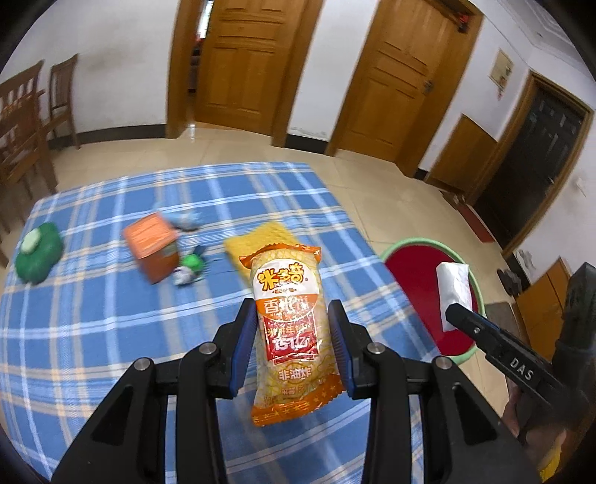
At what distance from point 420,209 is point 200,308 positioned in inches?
73.50

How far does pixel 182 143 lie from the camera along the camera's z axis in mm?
1501

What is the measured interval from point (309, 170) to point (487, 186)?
2821 millimetres

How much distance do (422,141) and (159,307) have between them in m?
2.365

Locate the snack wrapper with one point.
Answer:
[291,337]

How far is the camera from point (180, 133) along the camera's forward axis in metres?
1.597

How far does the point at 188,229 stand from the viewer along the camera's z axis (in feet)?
0.848

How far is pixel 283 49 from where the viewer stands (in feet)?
4.169

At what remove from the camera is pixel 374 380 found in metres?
0.065

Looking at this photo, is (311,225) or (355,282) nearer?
(355,282)

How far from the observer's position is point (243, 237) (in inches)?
9.92

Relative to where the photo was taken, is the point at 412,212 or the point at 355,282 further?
the point at 412,212

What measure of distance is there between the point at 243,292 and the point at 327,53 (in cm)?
171.1

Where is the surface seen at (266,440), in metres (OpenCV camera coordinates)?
(-0.023, 0.158, 0.136)

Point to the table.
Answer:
(93, 335)

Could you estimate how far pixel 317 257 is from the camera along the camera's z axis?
0.139m

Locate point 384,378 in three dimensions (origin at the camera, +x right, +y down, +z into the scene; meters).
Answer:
(0.029, 0.042, 0.061)

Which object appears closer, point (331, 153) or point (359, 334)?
point (359, 334)

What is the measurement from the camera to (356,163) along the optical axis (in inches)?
74.52
